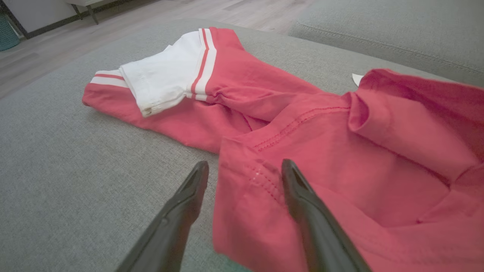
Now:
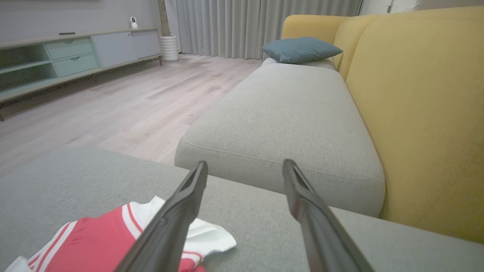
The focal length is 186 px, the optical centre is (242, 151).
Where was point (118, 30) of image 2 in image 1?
out of view
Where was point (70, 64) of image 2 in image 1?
out of view
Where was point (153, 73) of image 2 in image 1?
out of view
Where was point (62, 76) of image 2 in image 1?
out of view
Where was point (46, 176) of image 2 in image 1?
[180, 28]
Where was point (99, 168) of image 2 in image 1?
[229, 27]
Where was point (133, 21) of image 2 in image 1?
out of view
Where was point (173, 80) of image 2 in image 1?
out of view
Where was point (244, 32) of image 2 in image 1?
out of view
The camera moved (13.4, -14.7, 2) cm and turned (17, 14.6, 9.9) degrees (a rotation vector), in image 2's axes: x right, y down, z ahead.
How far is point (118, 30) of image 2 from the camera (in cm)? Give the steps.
In image 1: out of view, so can't triangulate
Depth ≈ 202.5 cm
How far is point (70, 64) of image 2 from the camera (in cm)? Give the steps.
In image 1: out of view, so can't triangulate
Depth ≈ 166.8 cm
